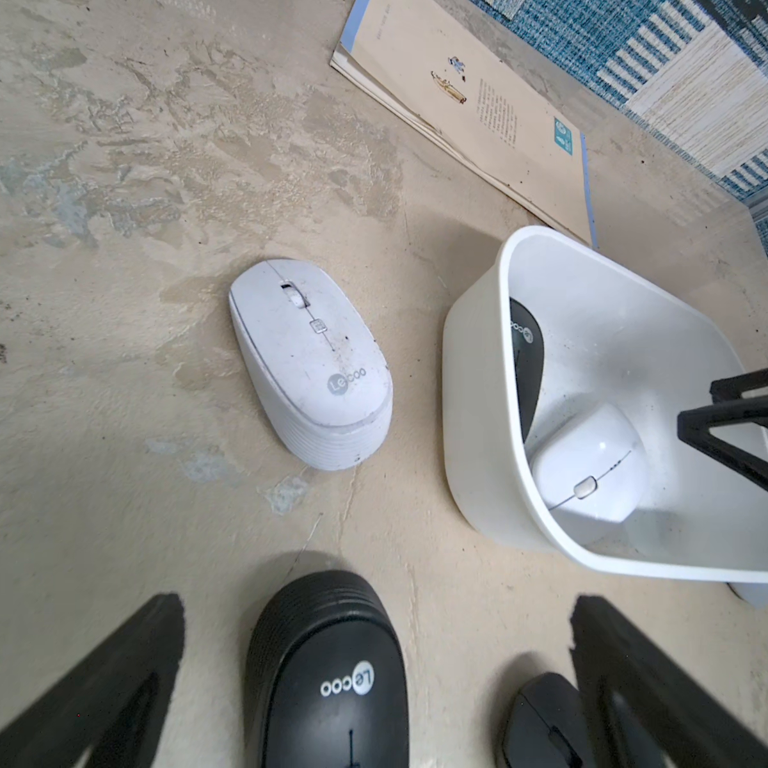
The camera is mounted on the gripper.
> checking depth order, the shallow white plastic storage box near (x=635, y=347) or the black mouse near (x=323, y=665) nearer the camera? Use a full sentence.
From the camera's viewpoint, the closer of the shallow white plastic storage box near (x=635, y=347) and the black mouse near (x=323, y=665) is the black mouse.
